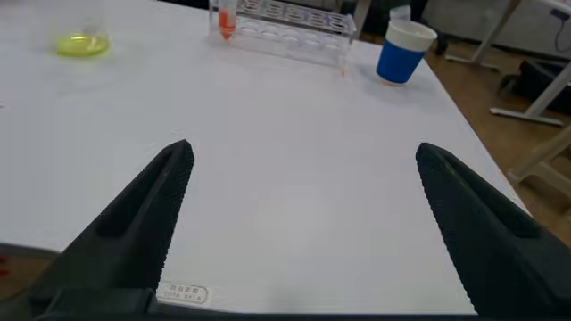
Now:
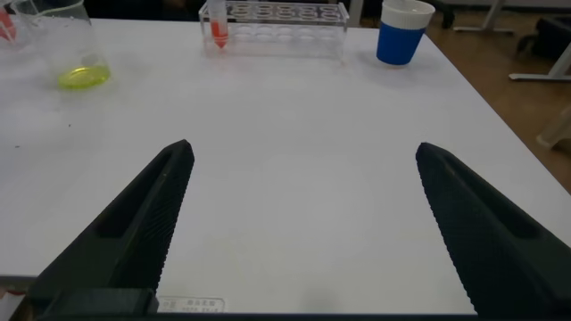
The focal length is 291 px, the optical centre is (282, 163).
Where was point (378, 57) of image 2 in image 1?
[378, 72]
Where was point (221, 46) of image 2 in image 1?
[226, 38]
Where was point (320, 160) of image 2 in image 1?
[314, 164]
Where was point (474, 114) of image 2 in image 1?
[460, 140]
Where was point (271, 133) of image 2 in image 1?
[268, 130]
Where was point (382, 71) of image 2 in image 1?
[379, 86]
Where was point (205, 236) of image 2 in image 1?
[194, 223]
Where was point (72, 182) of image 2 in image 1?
[60, 151]
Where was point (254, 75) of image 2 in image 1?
[256, 71]
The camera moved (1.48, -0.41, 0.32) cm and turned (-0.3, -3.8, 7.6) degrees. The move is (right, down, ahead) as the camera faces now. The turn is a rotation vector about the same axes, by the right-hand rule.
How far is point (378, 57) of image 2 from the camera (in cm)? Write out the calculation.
Match in image 1: (378, 72)
Lens distortion: small
Without the rotation = (378, 72) rotated by (0.3, 3.8, -7.6) degrees = (387, 55)
Disparity in x = 387 - 378 = 9 px, too small to triangulate
Depth by eye ≈ 50.3 cm
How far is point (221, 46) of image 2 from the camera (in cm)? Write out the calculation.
Match in image 1: (226, 38)
Lens distortion: small
Without the rotation = (226, 38) rotated by (0.3, 3.8, -7.6) degrees = (230, 45)
Disparity in x = 230 - 221 = 9 px, too small to triangulate
Depth by eye ≈ 50.3 cm
